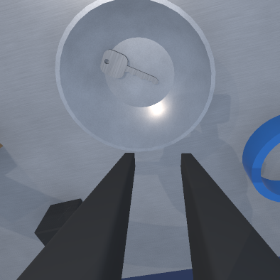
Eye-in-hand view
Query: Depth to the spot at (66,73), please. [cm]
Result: 15.4
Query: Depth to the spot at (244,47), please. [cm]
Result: 15.9
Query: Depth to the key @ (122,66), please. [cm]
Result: 16.7
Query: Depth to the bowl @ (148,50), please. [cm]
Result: 16.4
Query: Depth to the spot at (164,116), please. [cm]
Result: 18.2
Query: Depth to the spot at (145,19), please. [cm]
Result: 14.3
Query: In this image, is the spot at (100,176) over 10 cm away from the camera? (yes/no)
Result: yes
